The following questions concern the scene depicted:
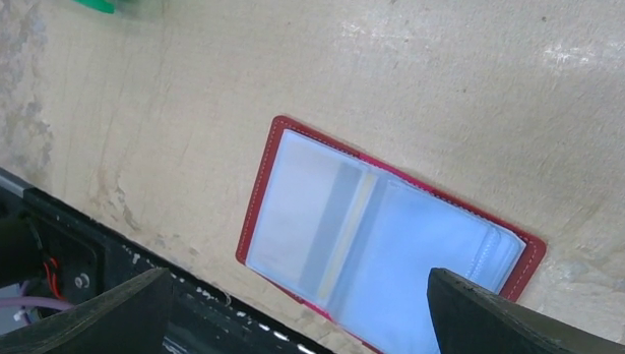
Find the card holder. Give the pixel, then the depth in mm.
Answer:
(362, 245), 241 mm

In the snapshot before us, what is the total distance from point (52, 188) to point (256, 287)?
0.243 meters

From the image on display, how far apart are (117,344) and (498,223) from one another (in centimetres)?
17.6

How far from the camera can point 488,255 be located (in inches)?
8.20

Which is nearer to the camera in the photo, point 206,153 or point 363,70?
point 363,70

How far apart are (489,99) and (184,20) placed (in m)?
0.197

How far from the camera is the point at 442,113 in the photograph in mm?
217

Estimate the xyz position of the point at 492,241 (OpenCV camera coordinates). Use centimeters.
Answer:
(8.5, 3.1, 20.8)

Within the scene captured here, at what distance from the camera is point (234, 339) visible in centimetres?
31.1

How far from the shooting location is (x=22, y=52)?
1.291 ft

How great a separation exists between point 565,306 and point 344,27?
17.4 centimetres

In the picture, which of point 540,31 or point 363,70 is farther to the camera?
point 363,70

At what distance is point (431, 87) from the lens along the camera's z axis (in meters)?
0.218

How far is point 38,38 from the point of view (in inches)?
14.87

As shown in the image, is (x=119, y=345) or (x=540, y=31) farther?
(x=540, y=31)

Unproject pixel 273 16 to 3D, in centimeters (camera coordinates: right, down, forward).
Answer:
(-2.2, -9.1, 25.7)

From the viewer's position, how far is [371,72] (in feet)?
0.763

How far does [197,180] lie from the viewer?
0.309m
